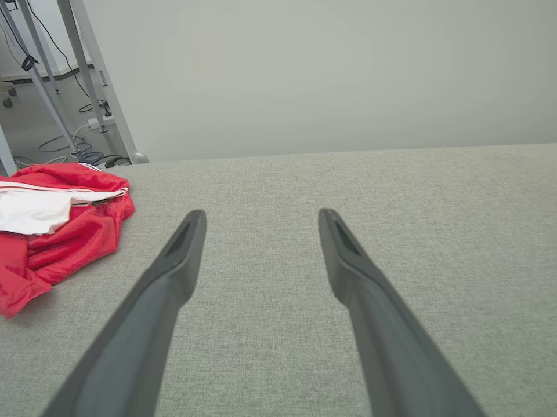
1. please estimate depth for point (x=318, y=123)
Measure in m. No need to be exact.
0.66 m
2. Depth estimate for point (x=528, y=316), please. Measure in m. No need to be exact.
0.23 m
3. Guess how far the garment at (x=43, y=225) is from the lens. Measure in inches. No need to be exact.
11 in
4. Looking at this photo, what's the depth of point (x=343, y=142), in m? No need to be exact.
0.69 m
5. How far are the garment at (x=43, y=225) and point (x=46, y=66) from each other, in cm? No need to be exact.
289 cm
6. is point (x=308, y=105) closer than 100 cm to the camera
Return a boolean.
True
